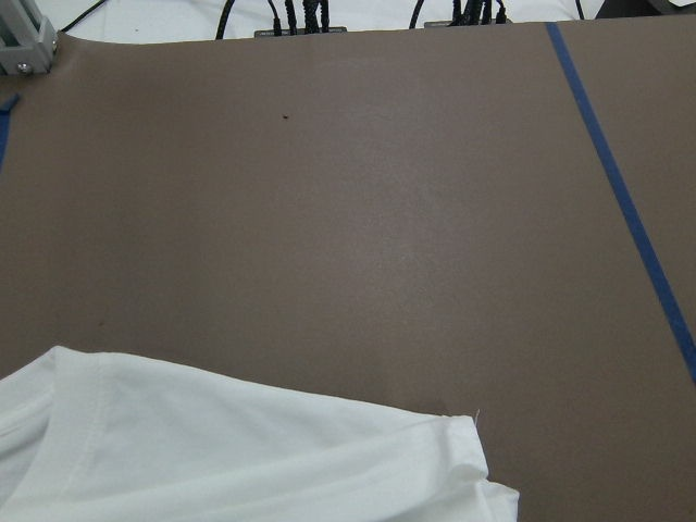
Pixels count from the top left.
Of the surface at x=213, y=404 and the surface at x=250, y=90, the one farther from the camera is the surface at x=250, y=90.
Going straight from the surface at x=153, y=69 to the surface at x=543, y=158 covers 28 cm.
The depth of the surface at x=626, y=114 is 36 cm.
The camera sees the surface at x=548, y=65 at a depth of 38 cm.
The photo places the surface at x=153, y=69 at a depth of 36 cm.
The surface at x=422, y=46 appears at a camera distance of 38 cm.
The surface at x=543, y=158 is at a depth of 34 cm.
